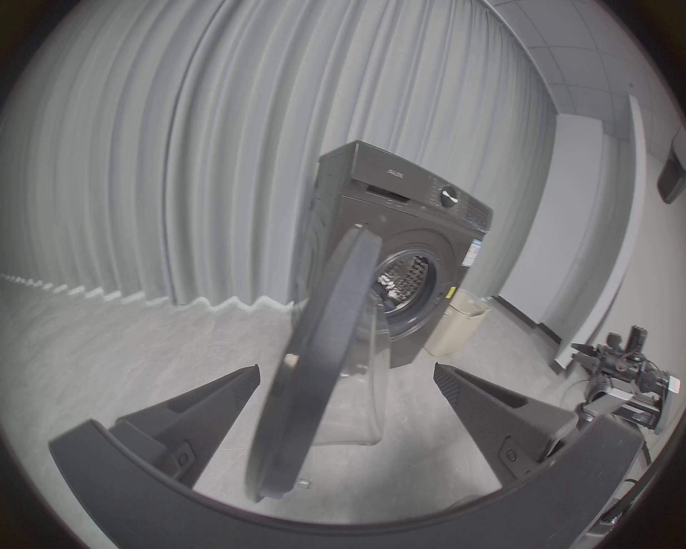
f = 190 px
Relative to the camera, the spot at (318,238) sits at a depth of 52 cm.
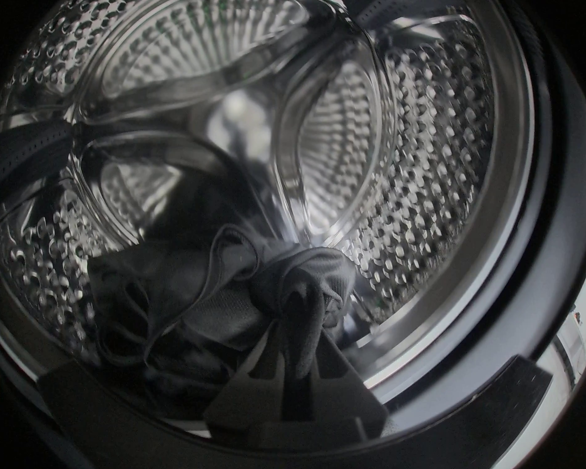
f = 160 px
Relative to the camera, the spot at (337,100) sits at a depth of 18 cm.
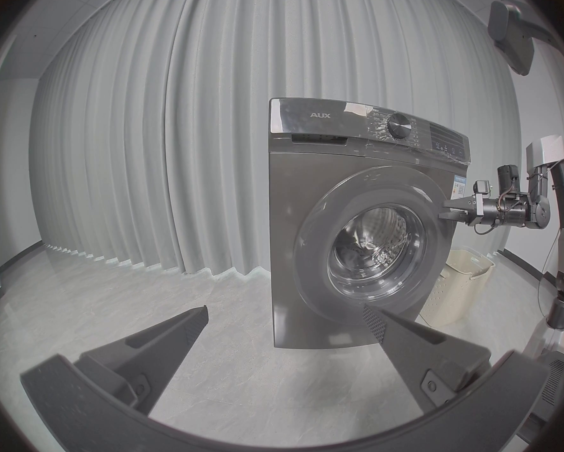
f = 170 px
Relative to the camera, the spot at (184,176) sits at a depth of 86 cm.
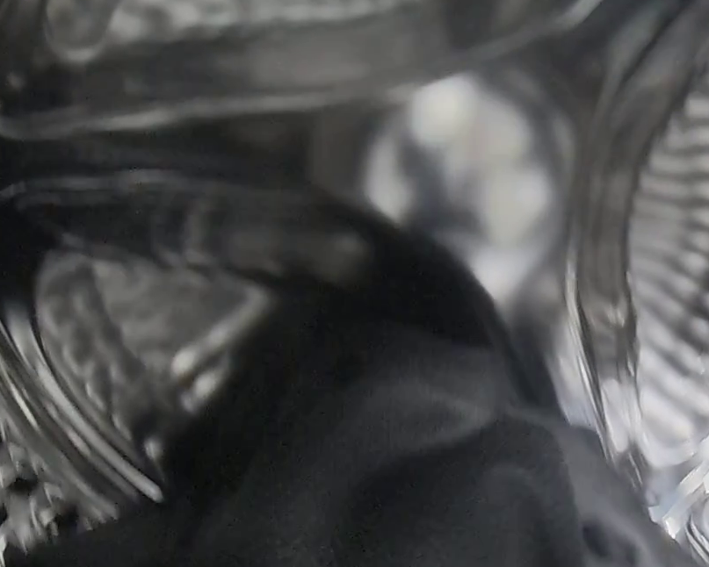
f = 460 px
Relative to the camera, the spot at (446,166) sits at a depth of 18 cm.
